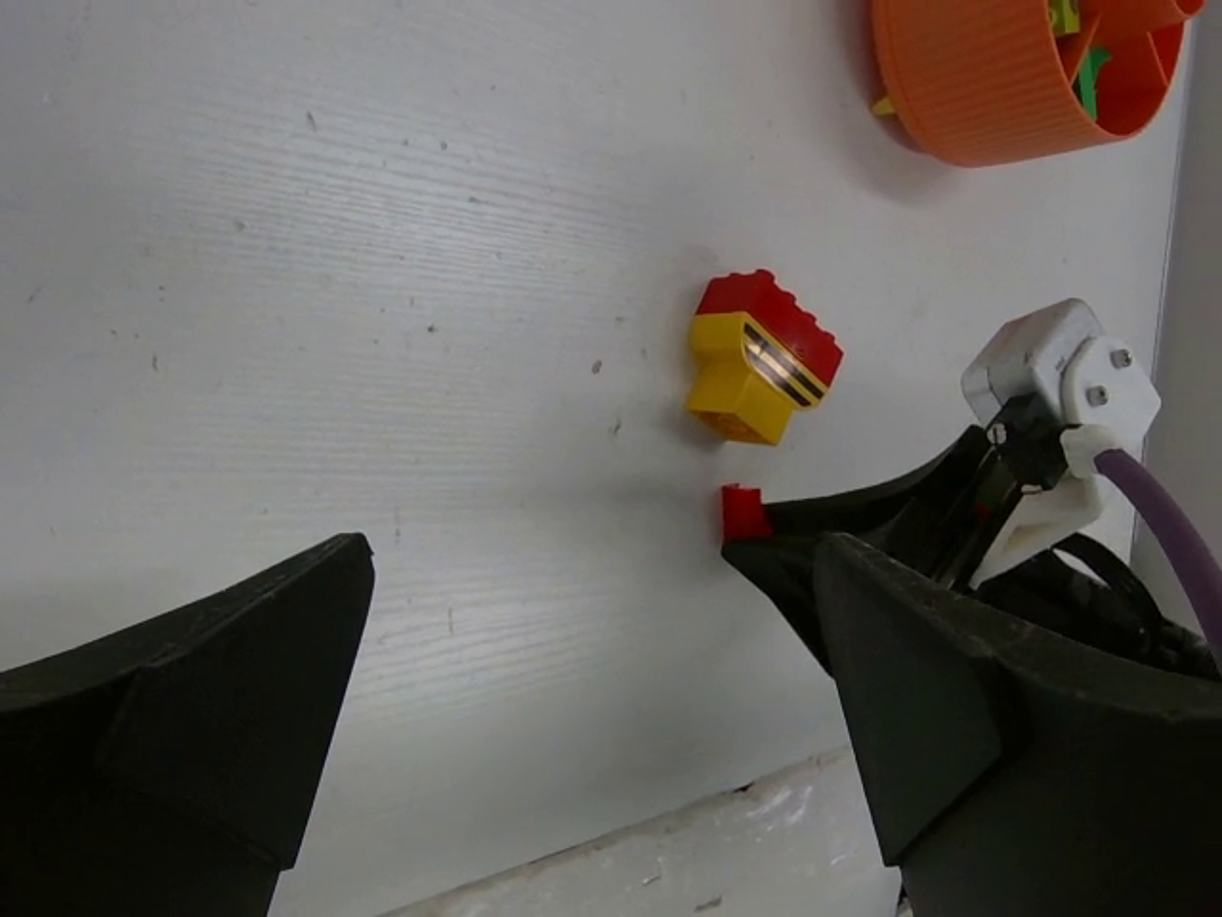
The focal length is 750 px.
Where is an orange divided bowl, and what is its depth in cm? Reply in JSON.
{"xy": [978, 71], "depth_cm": 32.5}
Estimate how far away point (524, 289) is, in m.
0.28
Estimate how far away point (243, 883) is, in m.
0.10
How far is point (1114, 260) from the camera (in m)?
0.56
